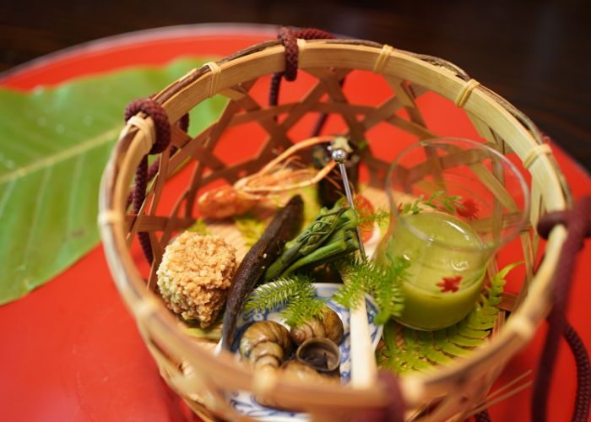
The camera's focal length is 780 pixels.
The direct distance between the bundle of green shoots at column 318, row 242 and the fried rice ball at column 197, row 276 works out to 4.9 cm.
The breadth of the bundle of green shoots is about 1.6 cm.
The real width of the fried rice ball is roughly 3.2 cm.
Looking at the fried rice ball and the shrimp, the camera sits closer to the fried rice ball.
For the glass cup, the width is 4.8 cm.
